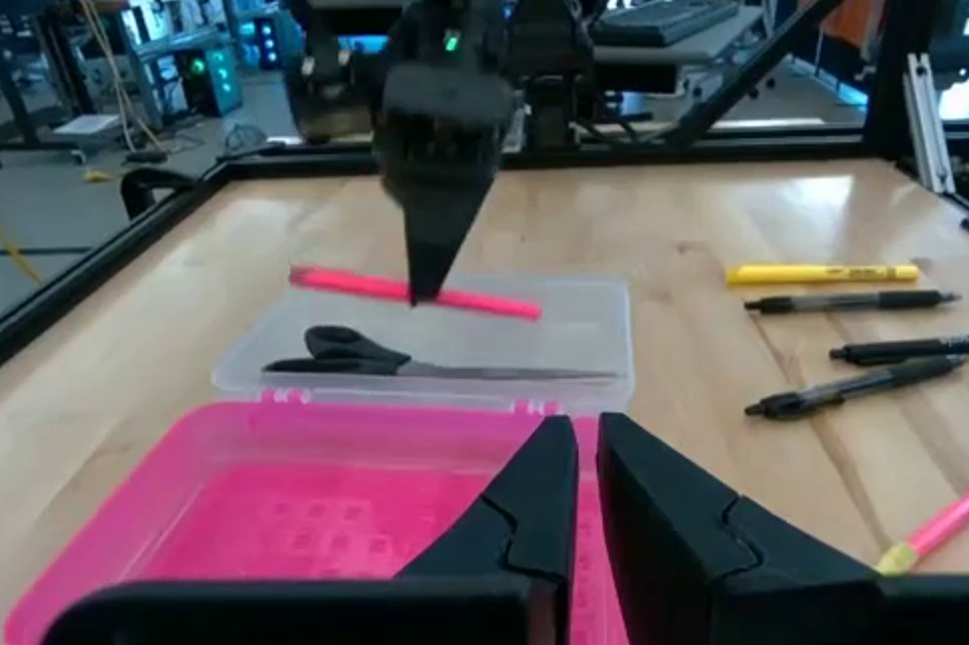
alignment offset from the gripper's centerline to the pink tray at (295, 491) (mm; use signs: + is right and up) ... -116, -123
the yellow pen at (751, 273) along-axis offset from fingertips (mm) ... 352
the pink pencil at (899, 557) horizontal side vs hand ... right
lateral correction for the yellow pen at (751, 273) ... right
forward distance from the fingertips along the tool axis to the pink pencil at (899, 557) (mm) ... 113
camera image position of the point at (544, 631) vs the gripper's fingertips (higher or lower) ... lower
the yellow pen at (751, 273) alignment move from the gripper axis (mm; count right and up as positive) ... 155, -70
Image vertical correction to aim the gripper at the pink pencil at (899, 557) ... down
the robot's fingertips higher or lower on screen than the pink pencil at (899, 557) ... higher
